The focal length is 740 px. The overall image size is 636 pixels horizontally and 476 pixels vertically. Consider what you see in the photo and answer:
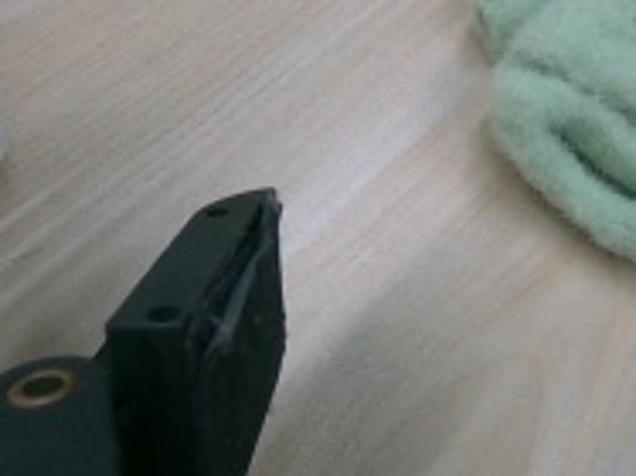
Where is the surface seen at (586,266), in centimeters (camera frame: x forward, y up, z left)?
(14.8, -0.6, -5.6)

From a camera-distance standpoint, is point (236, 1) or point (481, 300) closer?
point (481, 300)

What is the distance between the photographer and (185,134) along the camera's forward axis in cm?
15.4

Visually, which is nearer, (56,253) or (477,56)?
(56,253)

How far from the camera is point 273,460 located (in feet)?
0.419

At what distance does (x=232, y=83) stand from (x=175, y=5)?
25 mm

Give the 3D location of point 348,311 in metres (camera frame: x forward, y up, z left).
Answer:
(0.140, -0.014, -0.006)

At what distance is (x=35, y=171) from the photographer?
14.8 centimetres

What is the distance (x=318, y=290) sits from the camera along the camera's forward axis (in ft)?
0.464

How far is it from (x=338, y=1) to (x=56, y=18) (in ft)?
0.203

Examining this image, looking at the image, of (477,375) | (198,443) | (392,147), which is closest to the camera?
(198,443)

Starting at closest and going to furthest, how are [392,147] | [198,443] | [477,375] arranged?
1. [198,443]
2. [477,375]
3. [392,147]

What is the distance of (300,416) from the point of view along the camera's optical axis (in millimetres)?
131

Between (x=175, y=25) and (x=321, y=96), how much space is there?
0.036 metres

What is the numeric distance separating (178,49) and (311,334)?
70mm

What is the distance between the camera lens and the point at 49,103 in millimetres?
155

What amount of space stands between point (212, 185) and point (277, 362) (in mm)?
62

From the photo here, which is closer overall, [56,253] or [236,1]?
[56,253]

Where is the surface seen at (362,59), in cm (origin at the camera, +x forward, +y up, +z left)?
(16.7, 4.1, -1.0)

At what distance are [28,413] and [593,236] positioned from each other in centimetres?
11.0

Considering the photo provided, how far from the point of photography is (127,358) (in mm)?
72

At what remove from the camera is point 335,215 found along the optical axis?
149 mm

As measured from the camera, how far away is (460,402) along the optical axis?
134mm
